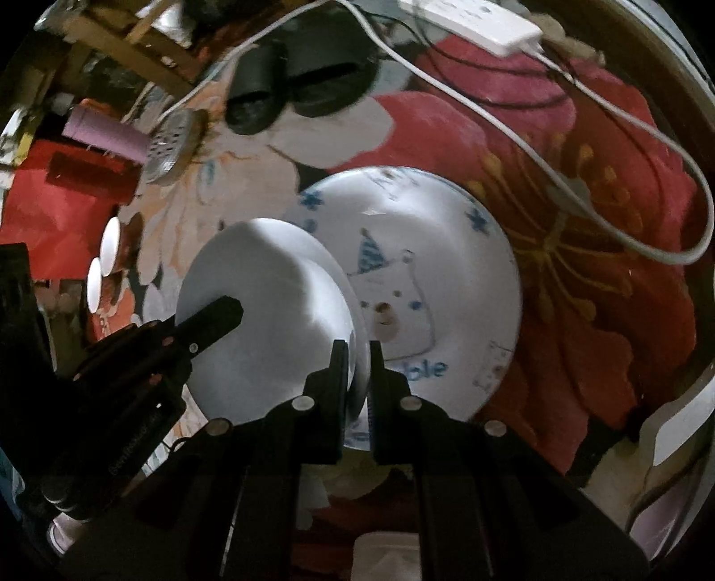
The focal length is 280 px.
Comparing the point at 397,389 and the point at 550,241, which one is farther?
the point at 550,241

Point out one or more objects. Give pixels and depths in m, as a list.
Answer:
- bear plate (429, 268): 0.181 m

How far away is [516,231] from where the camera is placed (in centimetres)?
18.6

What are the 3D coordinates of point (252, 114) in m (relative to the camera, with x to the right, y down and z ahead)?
(-0.132, -0.224, 0.291)

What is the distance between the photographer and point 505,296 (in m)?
0.139

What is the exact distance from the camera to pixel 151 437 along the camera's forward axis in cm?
6.5

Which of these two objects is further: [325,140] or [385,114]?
[325,140]

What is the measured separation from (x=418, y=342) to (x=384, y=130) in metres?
0.194

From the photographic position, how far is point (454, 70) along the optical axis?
21.0 centimetres

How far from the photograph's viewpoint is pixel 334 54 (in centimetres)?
21.6

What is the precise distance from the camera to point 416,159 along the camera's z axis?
21.9 cm

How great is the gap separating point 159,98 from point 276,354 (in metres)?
0.758

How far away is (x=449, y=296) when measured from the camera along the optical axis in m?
0.174

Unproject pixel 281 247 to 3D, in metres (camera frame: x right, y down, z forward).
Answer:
(-0.035, -0.019, 0.131)

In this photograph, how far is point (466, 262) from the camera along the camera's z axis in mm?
167

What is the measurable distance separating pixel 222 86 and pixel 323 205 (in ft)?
1.223

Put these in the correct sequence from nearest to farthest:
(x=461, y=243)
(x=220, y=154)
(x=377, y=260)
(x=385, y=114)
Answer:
1. (x=461, y=243)
2. (x=377, y=260)
3. (x=385, y=114)
4. (x=220, y=154)

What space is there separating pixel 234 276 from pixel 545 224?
227mm
